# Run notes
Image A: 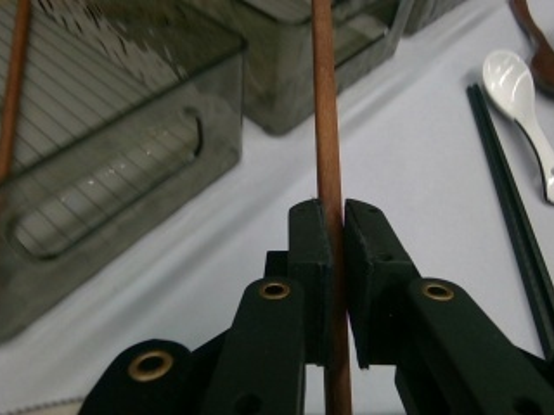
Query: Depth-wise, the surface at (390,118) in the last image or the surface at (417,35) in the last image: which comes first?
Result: surface at (390,118) in the last image
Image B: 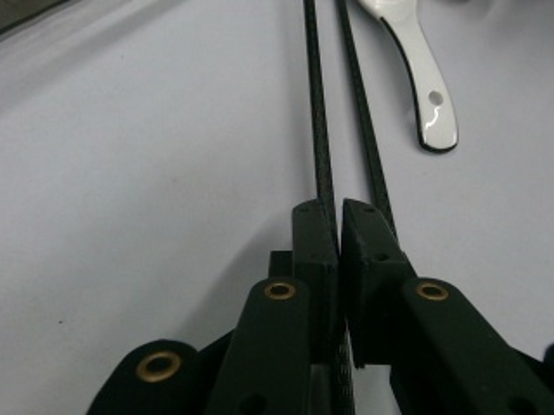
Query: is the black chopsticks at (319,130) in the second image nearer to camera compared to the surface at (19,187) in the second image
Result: nope
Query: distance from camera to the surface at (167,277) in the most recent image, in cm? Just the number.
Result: 11.2
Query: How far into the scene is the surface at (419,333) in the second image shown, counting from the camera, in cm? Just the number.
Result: 6.1
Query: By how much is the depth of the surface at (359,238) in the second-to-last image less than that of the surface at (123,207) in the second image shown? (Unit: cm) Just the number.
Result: 3.6
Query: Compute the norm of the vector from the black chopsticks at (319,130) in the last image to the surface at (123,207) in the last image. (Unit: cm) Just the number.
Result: 7.4
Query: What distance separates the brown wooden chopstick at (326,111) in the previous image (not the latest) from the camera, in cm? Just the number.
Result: 11.1
